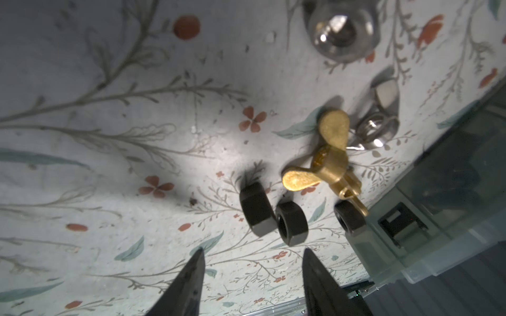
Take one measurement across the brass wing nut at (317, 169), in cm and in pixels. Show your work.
True size ≈ 3.5 cm
Edge pixels: (282, 176), (348, 163)
Apparent size = √((348 − 282)² + (176 − 163)²) = 67 px
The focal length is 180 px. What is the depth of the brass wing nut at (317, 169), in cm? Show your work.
Distance from the camera = focal length × true size / apparent size = 180 × 3.5 / 67 = 9.4 cm
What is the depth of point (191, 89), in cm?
6.4
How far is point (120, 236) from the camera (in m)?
0.097
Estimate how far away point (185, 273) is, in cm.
7.5
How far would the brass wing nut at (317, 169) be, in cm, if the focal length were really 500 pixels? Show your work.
Distance from the camera = focal length × true size / apparent size = 500 × 3.5 / 67 = 26.1 cm
